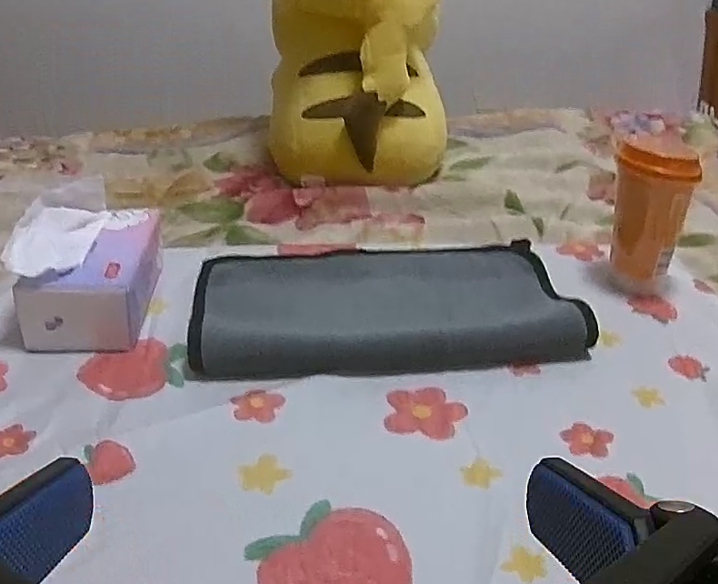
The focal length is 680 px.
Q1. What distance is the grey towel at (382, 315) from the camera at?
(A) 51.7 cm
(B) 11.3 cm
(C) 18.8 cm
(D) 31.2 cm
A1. A

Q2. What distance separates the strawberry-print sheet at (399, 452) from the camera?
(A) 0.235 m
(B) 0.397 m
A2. B

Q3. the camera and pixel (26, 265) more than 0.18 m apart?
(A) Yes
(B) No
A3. A

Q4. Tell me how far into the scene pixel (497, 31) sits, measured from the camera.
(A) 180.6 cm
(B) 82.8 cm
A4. A

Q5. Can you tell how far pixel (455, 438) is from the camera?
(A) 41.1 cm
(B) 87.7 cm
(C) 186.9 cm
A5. A

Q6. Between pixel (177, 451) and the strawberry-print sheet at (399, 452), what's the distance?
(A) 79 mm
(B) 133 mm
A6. B

